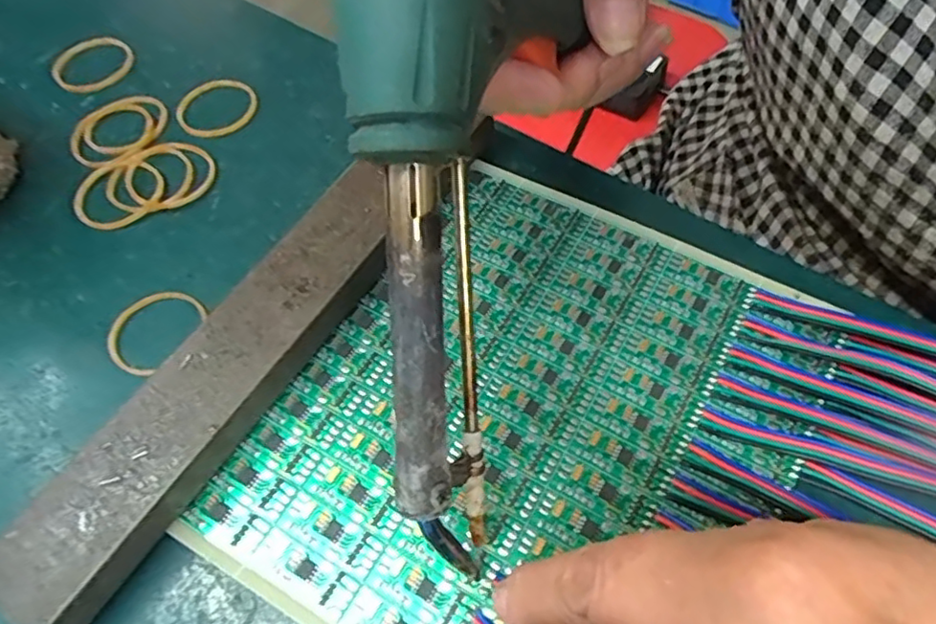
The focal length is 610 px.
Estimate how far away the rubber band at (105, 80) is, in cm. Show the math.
Edges: (53, 80), (132, 49)
True size ≈ 3.8 cm
Apparent size = √((132 - 53)² + (80 - 49)²) = 85 px
Distance = focal length · true size / apparent size = 610 · 3.8 / 85 = 27.3 cm
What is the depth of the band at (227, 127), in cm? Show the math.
Edges: (175, 108), (258, 108)
True size ≈ 3.5 cm
Apparent size = 258 - 175 = 83 px
Distance = focal length · true size / apparent size = 610 · 3.5 / 83 = 25.7 cm
